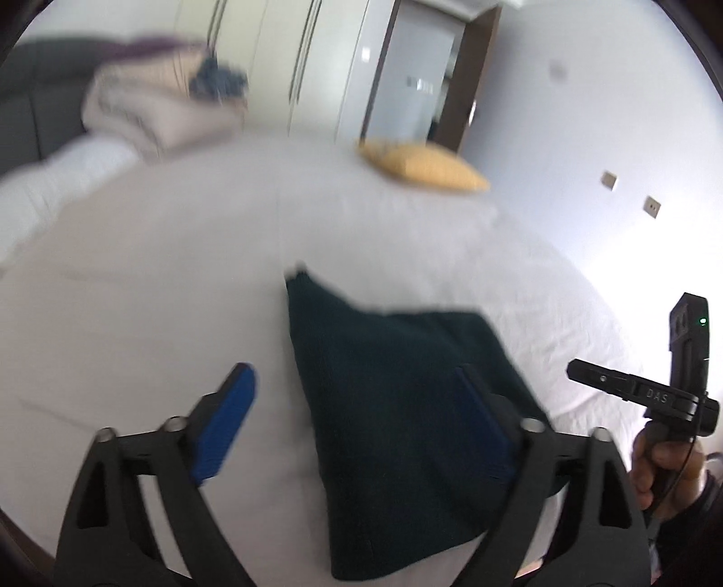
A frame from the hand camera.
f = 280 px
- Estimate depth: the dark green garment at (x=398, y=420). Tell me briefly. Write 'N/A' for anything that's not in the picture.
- 23.1 centimeters.
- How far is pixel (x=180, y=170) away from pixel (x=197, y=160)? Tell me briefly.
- Straight line: 12.8 centimeters.
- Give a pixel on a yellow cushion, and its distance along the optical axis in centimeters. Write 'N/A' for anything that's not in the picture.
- (x=425, y=167), 93.6 centimeters
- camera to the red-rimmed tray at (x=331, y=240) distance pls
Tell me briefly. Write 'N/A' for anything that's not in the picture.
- N/A
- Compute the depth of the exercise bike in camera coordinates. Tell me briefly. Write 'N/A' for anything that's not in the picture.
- N/A
